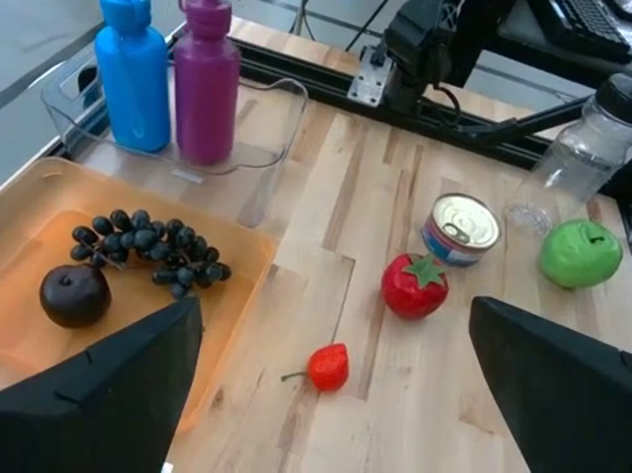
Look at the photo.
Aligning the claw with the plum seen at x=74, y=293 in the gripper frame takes 20.0 cm left and 11.2 cm down.
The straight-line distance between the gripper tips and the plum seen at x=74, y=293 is 32.1 cm.
